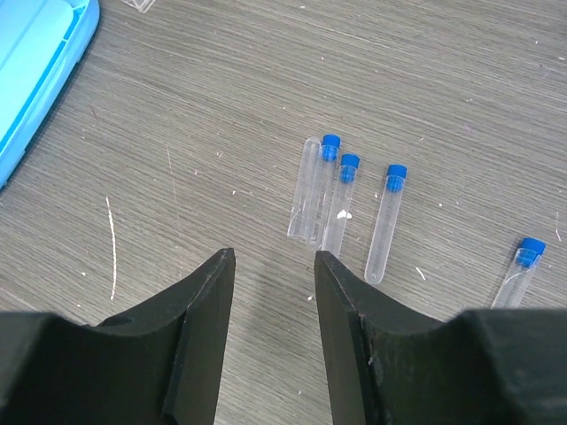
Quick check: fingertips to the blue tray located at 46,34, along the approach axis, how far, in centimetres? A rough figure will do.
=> 23 centimetres.
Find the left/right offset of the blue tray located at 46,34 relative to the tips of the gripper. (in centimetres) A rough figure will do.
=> Left 20 centimetres.
